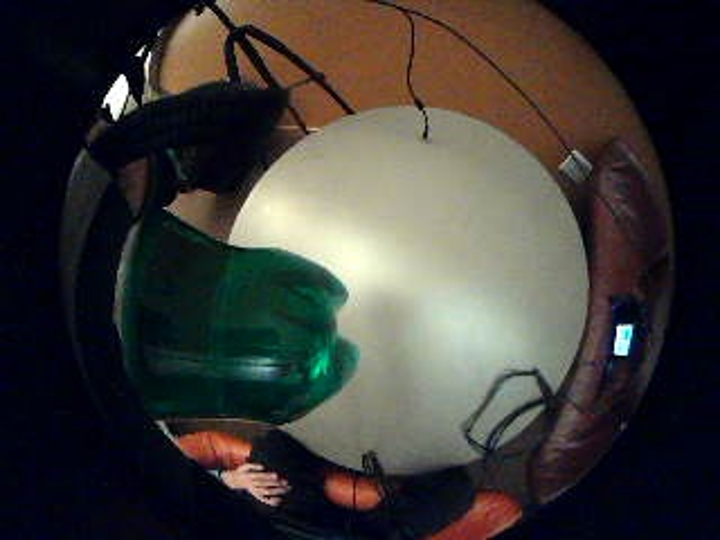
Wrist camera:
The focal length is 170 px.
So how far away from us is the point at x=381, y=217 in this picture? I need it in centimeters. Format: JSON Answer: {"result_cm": 29.0}
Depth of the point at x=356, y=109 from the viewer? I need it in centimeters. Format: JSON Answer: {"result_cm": 95.5}
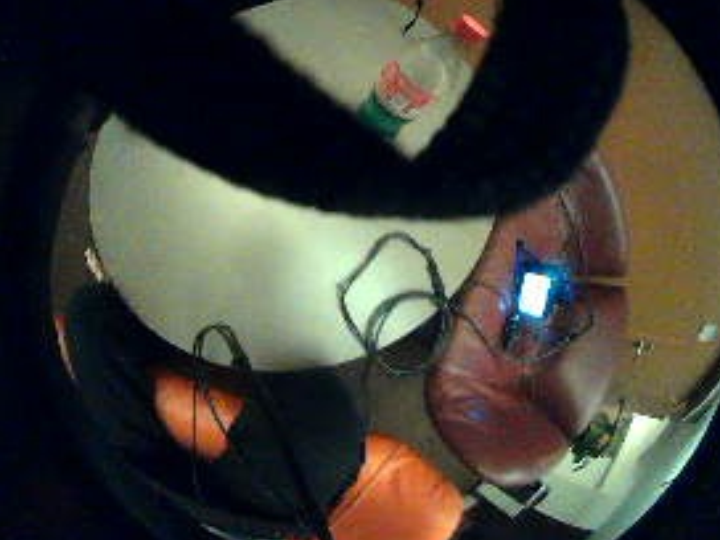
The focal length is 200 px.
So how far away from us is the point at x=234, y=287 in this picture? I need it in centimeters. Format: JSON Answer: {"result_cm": 23.7}
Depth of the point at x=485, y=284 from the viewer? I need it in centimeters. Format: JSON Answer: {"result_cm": 36.3}
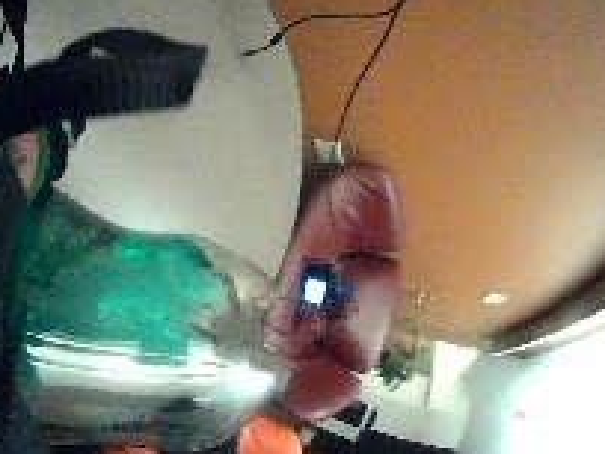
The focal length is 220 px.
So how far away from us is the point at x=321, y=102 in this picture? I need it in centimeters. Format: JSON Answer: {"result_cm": 67.4}
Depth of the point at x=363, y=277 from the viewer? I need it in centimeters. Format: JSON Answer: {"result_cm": 107.4}
